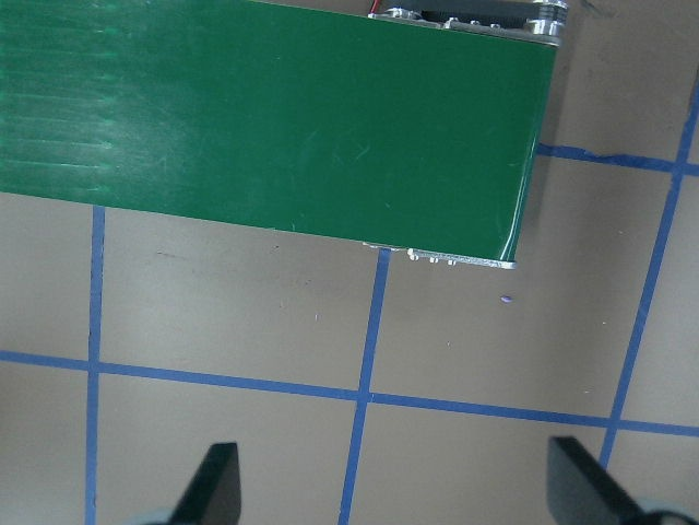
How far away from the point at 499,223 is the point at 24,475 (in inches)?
19.39

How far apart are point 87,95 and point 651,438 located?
0.561 m

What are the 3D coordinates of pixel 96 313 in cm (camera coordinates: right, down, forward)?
(-22.7, 4.5, 44.5)

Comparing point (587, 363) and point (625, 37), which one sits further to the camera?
point (587, 363)

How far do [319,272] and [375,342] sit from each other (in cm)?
8.2

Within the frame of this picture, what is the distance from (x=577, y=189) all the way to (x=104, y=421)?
0.472 metres

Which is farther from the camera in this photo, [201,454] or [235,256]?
[201,454]

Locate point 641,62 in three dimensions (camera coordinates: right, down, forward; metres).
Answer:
(0.233, -0.161, 0.407)

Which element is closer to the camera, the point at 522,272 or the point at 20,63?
the point at 20,63

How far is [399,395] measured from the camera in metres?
0.467

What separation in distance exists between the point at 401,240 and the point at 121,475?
1.166 feet

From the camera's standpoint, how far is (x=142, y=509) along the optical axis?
1.603 feet

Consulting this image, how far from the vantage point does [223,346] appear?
454mm

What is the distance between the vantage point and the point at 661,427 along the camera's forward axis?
1.570 feet

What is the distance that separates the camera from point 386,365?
0.460 metres

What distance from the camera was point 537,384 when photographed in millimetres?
466

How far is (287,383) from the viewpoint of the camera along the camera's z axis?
0.462 meters

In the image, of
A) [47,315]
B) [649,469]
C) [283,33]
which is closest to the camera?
[283,33]

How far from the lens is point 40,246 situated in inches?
16.98

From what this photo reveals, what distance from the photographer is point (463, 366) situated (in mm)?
461

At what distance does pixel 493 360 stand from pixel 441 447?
0.099m

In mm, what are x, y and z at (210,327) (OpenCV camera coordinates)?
(-128, 58, 449)

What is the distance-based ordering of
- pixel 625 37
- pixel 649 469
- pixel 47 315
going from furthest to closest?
pixel 649 469
pixel 47 315
pixel 625 37
